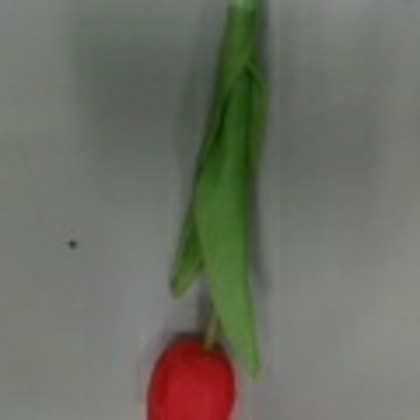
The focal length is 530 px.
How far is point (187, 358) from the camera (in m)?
0.204
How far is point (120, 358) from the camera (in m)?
0.229
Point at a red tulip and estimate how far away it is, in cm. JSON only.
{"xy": [190, 379], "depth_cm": 19.9}
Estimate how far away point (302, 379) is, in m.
0.224
